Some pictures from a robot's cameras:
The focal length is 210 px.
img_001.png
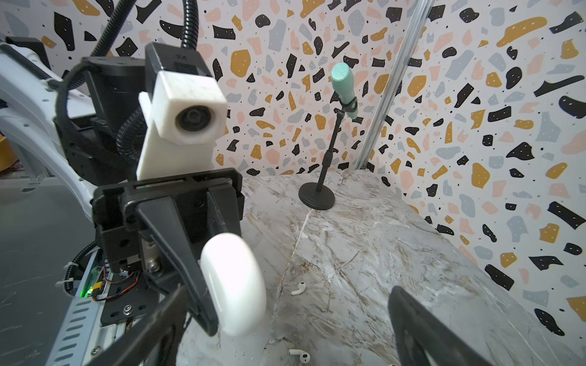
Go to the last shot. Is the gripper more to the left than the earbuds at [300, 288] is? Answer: Yes
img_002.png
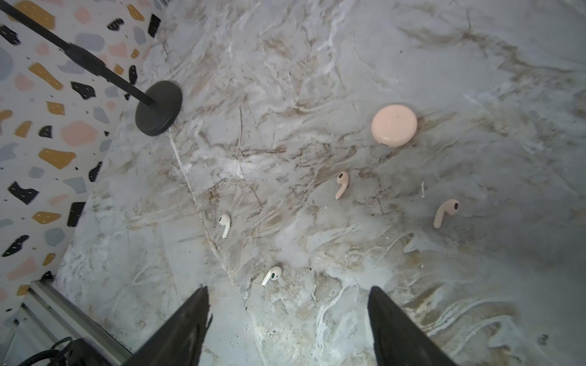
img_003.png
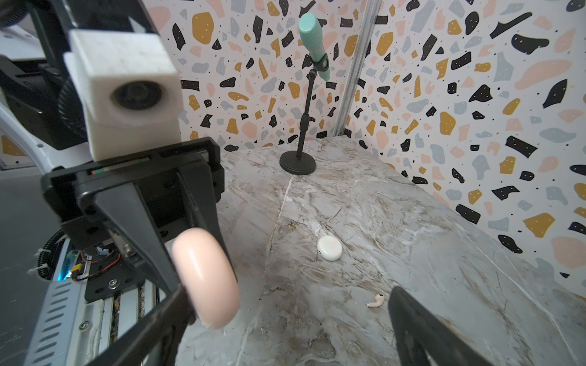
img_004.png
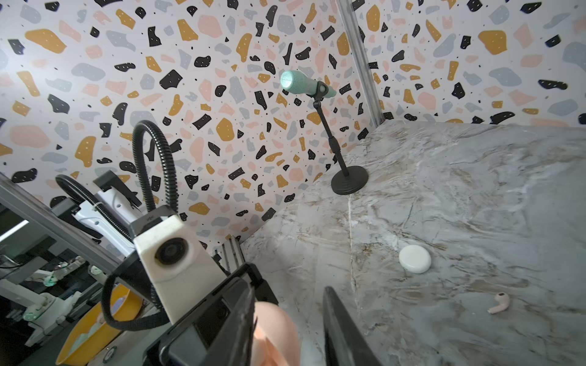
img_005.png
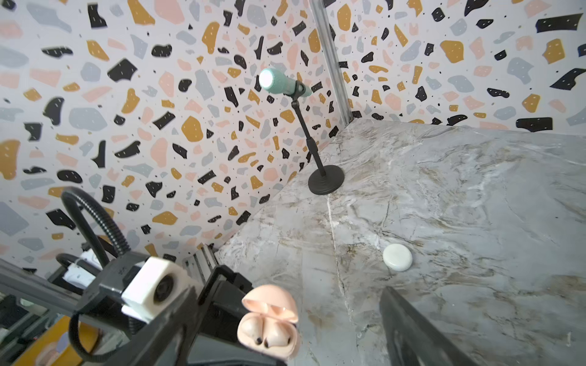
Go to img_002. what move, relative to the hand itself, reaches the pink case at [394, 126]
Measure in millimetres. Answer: Right 128 millimetres, up 33 millimetres and forward 180 millimetres
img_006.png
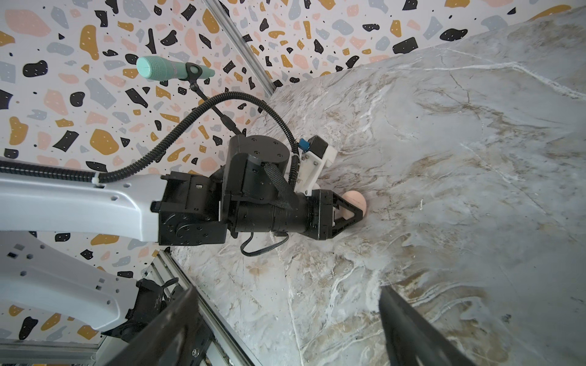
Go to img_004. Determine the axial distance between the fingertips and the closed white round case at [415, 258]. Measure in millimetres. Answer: 201 millimetres
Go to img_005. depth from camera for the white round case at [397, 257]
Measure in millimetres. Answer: 382 millimetres
